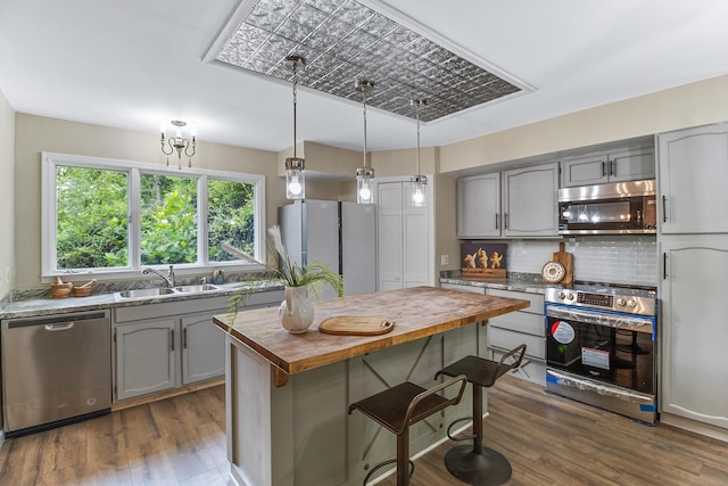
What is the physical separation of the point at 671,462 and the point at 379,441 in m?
1.84

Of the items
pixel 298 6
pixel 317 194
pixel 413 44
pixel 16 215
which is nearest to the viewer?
pixel 298 6

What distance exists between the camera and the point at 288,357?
1334 millimetres

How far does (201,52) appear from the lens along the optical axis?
2.03 metres

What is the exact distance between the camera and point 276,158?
440cm

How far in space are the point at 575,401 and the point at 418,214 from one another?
2.38 m

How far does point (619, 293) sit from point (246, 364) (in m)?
2.89

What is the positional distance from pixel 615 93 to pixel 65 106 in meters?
4.35

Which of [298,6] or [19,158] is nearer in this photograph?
[298,6]

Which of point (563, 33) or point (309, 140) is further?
point (309, 140)

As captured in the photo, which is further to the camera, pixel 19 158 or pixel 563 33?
pixel 19 158

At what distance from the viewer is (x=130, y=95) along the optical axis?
261 cm

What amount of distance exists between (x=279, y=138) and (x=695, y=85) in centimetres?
351

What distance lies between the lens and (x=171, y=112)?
296 cm

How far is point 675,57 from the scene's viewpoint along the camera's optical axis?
2.14 m

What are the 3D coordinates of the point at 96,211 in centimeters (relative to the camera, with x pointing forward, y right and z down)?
(336, -258, -31)

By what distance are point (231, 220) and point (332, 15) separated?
2.94 meters

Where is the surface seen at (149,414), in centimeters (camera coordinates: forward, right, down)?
(284, -174, 140)

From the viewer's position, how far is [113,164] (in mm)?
3342

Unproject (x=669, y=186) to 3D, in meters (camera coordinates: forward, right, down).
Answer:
(2.56, 2.24, -0.42)

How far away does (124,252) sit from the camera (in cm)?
349

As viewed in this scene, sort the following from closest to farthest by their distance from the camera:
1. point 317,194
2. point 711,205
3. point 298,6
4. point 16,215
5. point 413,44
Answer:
point 298,6
point 413,44
point 711,205
point 16,215
point 317,194

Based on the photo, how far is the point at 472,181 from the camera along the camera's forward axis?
13.9 ft
